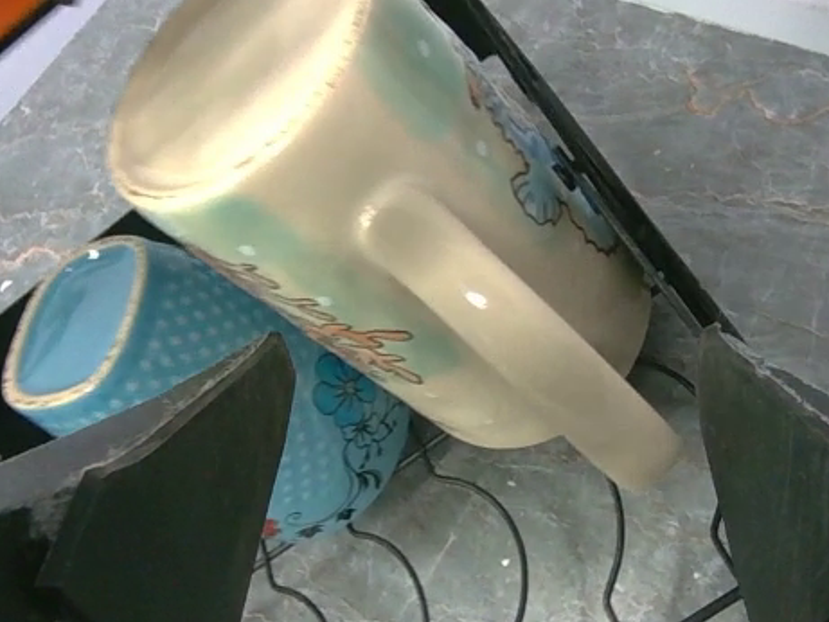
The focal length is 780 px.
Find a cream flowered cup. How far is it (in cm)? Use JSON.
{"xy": [326, 155], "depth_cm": 14.7}
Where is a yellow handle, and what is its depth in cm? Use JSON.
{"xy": [421, 241], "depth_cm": 15.8}
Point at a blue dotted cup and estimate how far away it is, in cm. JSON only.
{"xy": [135, 317], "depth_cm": 19.6}
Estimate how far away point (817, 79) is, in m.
0.289
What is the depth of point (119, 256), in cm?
21.0
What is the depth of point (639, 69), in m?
0.332
